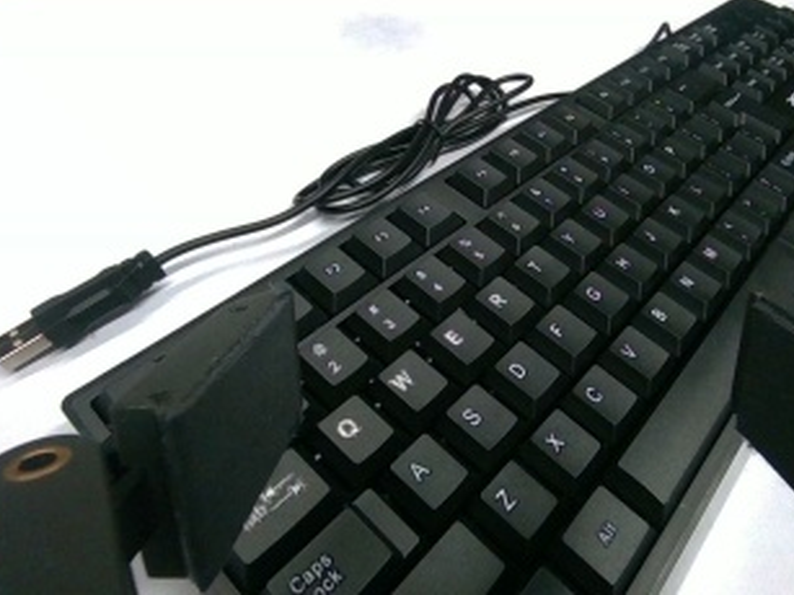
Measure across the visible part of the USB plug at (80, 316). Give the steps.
Physical size ≈ 1.3 cm
Edges: (66, 292), (90, 332)
Apparent size = √((90 − 66)² + (332 − 292)²) = 47 px
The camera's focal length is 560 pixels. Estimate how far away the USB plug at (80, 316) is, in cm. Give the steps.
Depth = focal length × physical size / apparent size = 560 × 1.3 / 47 = 15.5 cm
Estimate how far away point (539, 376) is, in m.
0.15
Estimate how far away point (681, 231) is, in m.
0.20
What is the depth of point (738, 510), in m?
0.15
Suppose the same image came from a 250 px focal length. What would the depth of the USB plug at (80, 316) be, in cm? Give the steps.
Depth = focal length × physical size / apparent size = 250 × 1.3 / 47 = 6.9 cm
